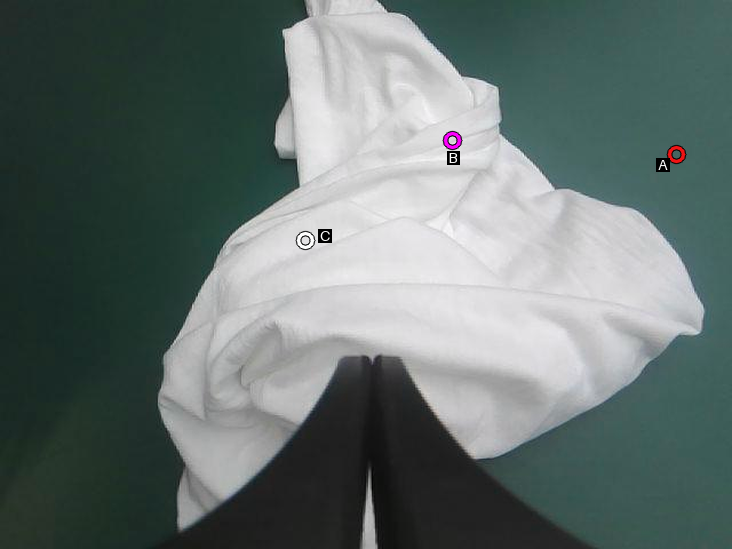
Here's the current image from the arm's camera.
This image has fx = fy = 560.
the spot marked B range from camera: 32 cm.
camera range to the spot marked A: 34 cm.
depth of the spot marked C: 32 cm.
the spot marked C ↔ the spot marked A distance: 22 cm.
